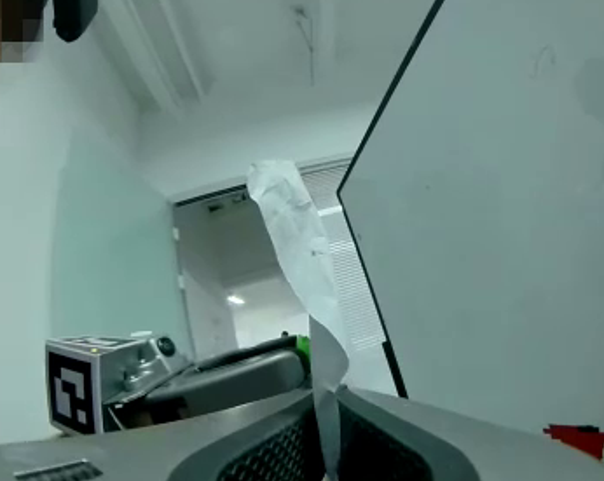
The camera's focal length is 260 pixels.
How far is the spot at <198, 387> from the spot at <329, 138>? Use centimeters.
I'd say 196.5 centimeters.
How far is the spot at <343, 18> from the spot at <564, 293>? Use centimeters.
I'd say 267.6 centimeters.
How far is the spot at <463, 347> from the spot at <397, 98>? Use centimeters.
I'd say 55.1 centimeters.
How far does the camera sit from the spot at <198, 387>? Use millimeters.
It's 144 millimeters away.
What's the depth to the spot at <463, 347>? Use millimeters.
Estimated at 436 millimeters.
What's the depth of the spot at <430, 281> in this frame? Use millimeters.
Looks like 520 millimeters.
